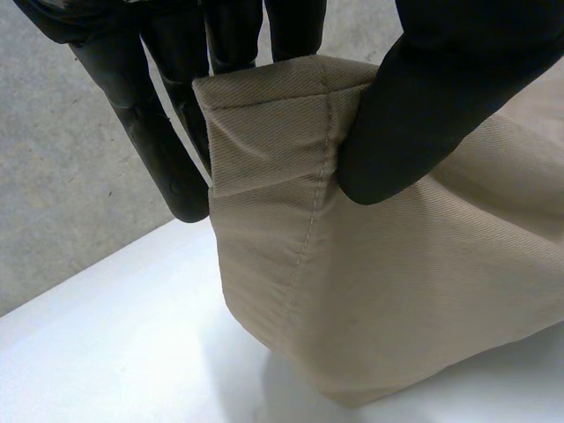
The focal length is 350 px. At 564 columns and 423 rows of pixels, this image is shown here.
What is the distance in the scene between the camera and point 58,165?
589 millimetres

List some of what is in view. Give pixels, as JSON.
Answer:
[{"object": "garment", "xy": [397, 265]}]

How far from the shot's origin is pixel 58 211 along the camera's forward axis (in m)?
0.604

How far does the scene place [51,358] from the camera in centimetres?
38.6

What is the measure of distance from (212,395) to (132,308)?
20.8 centimetres

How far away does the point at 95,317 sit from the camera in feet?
1.412

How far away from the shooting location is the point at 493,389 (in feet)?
0.578

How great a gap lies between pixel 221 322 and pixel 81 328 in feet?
0.735

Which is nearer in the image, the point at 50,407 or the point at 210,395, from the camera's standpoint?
the point at 210,395

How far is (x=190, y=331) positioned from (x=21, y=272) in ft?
1.537

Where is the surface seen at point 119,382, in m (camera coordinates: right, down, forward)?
(-0.142, 0.146, 0.298)

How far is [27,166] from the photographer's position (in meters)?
0.571

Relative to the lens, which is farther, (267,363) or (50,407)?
(50,407)

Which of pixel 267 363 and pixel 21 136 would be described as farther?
pixel 21 136

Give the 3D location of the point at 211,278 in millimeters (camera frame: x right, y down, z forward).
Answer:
(-81, 73, 393)

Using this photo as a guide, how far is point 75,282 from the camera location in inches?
23.48

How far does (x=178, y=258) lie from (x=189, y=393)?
0.254 m

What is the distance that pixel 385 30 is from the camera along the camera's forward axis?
0.783 meters
